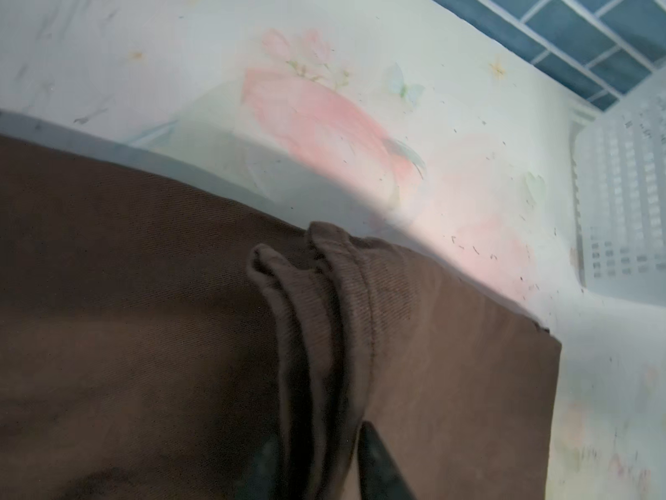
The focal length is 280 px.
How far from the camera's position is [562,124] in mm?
405

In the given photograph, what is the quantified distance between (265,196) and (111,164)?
0.317 ft

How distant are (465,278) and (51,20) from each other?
373mm

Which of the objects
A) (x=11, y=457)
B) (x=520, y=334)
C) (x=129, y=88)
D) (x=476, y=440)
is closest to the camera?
(x=11, y=457)

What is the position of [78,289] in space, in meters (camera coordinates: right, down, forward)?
(-0.134, 0.019, 0.139)

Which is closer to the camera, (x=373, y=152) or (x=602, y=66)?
(x=373, y=152)

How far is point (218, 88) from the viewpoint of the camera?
8.55 inches

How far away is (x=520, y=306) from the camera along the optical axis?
322mm

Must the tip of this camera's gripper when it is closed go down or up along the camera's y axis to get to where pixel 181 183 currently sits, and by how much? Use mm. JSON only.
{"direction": "up", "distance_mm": 96}

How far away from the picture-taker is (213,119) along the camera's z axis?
212 mm

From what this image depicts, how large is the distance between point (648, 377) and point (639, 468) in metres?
0.115

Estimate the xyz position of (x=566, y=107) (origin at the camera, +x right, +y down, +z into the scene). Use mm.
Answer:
(315, -178, 414)

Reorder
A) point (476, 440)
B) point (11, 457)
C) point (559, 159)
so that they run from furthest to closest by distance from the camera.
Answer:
point (559, 159) → point (476, 440) → point (11, 457)

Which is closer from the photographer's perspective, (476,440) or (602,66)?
(476,440)

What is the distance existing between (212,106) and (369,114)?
0.138 m

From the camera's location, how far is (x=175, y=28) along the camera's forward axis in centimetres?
21.1

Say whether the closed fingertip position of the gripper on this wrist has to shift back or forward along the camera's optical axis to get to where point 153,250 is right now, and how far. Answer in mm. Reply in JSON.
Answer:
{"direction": "forward", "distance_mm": 69}

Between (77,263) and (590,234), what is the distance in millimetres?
506

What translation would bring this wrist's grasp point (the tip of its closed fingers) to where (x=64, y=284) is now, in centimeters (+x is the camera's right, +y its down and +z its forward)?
(-13.4, -4.1, 4.7)

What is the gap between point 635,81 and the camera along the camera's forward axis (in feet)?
1.427

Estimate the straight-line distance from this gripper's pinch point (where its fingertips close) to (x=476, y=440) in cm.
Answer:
20.3

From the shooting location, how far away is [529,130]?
1.226ft

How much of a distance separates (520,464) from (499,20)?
0.457m

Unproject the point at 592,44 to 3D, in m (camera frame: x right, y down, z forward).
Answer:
(0.327, -0.240, 0.395)

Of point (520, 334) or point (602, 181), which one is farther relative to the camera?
point (602, 181)

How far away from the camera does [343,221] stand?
24.4cm

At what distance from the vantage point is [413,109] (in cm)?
29.7
